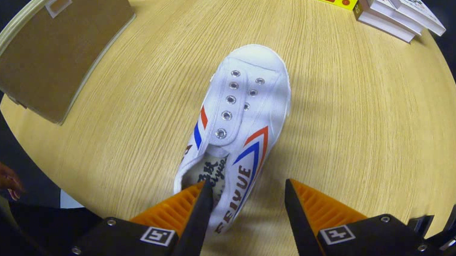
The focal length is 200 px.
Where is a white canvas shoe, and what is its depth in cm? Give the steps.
Pixel: (245, 107)
Edges: (195, 124), (268, 154)
Apparent span = √((268 − 195)² + (154 − 124)²) = 79 px
Physical span ≈ 6.9 cm
Distance = focal length × physical span ÷ apparent span = 200 × 6.9 ÷ 79 = 17.5 cm
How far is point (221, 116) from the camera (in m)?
0.169
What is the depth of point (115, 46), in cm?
27.1
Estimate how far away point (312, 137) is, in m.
0.217
